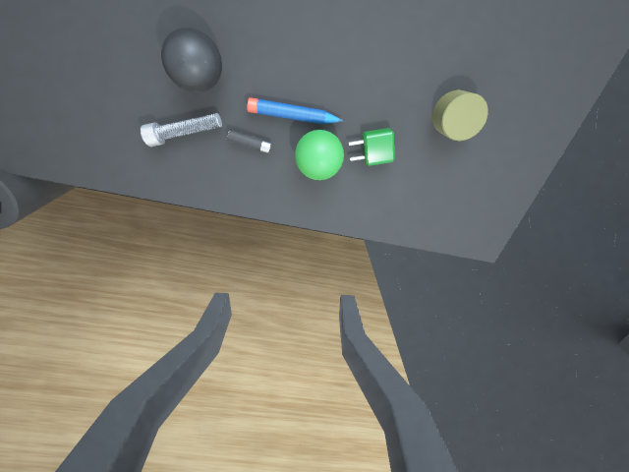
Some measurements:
Prompt: Quick check: how far is the cylinder seen at (460, 115) from the battery seen at (249, 141)? Use a full sentence.
Response: The 3D distance between the cylinder seen at (460, 115) and the battery seen at (249, 141) comes to 0.239m.

Prompt: Let me check the distance from the bolt seen at (178, 129) to the ball seen at (319, 154). Use a full sentence.
Response: The estimated distance from the ball seen at (319, 154) to the bolt seen at (178, 129) is 0.165m.

Prompt: Which is at less depth: the bolt seen at (178, 129) or the spot at pixel (104, 396)? Use a full sentence.
Response: Looking at the bolt seen at (178, 129) and the spot at pixel (104, 396), what sits nearer the lens is the bolt seen at (178, 129).

Prompt: Let me know the depth of the cylinder seen at (460, 115). Use a full sentence.
Response: Looking through the camera, the cylinder seen at (460, 115) is about 0.343m away.

